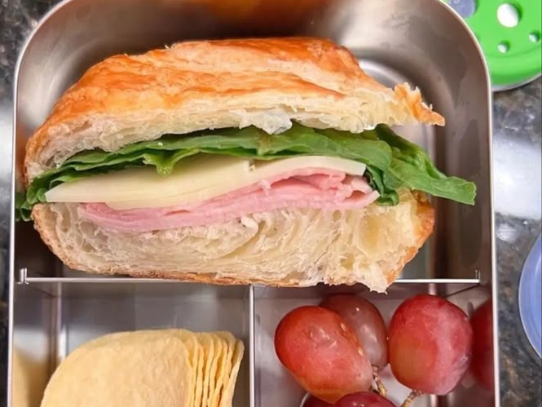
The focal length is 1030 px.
Estimate the physical length of the sliced ham at (242, 203) from the picture. Use centimetres. -> about 7.2 cm
I'm curious how wide the red grape at (429, 344) is. Use centimetres. -> about 2.3 cm
What distance is there between the croissant sandwich at (235, 169) and the sliced white cheese at (188, 179), in centimetres? -> about 1.2 cm
What's the span of the croissant sandwich at (235, 169) along its longest direction, in centimetres? -> about 11.2 cm
What would the sliced white cheese at (188, 179) measure tip to tip, in centimetres? -> about 7.8 cm
